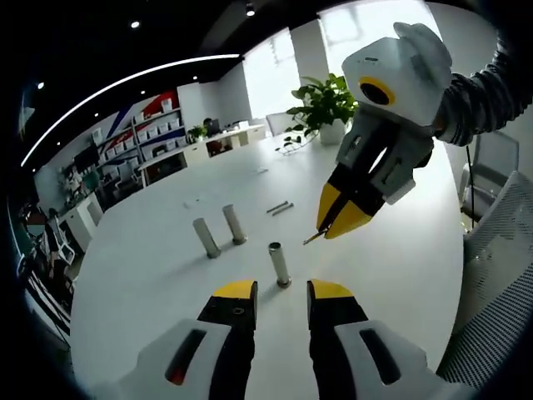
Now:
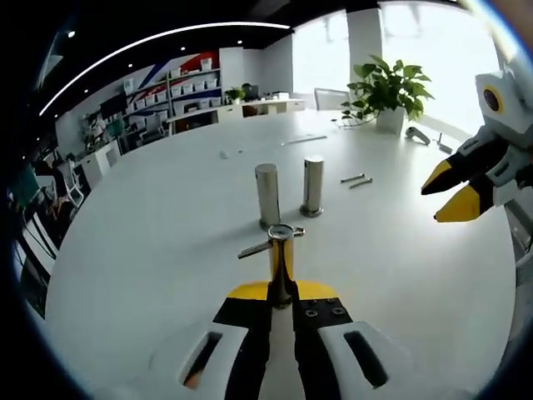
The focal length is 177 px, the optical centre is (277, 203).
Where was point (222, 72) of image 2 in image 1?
[183, 111]
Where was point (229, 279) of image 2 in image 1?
[191, 289]
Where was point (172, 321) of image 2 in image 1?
[163, 317]
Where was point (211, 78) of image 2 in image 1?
[174, 119]
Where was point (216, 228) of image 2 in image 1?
[183, 262]
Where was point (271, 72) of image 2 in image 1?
[228, 103]
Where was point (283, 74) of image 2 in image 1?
[240, 102]
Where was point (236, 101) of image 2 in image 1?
[200, 138]
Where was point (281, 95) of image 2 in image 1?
[241, 124]
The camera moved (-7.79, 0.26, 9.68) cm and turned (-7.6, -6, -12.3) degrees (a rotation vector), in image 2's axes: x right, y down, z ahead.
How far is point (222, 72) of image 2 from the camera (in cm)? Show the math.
Match in image 1: (183, 111)
Lens distortion: too large to triangulate
Depth by eye ≈ 375.1 cm
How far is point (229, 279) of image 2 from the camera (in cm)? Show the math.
Match in image 1: (191, 289)
Lens distortion: too large to triangulate
Depth by eye ≈ 13.4 cm
